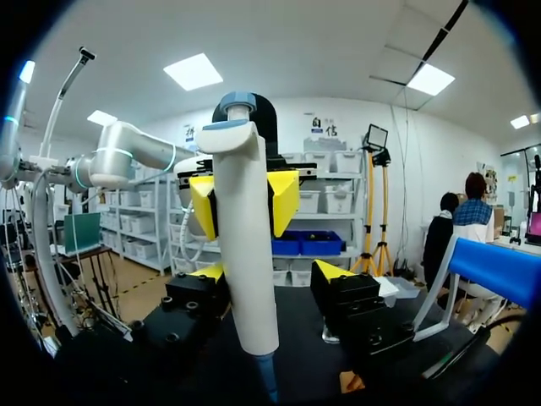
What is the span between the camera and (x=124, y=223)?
220.8cm

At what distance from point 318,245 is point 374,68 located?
2162 millimetres

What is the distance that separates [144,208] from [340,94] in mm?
3284

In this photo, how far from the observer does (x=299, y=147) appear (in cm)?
233.2

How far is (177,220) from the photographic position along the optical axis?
2491 mm

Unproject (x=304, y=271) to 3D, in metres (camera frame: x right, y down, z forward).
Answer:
(0.335, 0.798, 1.828)

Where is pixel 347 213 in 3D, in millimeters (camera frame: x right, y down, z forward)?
(762, 158, 1735)

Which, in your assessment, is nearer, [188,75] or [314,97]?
[188,75]

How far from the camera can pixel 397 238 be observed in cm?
207.9

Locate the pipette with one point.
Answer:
[248,313]

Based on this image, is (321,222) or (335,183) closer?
(335,183)

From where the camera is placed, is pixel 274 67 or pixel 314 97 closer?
pixel 274 67

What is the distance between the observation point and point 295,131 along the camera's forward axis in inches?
92.36

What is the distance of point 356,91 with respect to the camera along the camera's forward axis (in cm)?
202.9

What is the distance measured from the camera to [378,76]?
1577 millimetres

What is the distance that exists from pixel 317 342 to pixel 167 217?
226.4 cm

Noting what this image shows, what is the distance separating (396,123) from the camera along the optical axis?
6.966 feet

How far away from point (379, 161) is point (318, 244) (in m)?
1.203
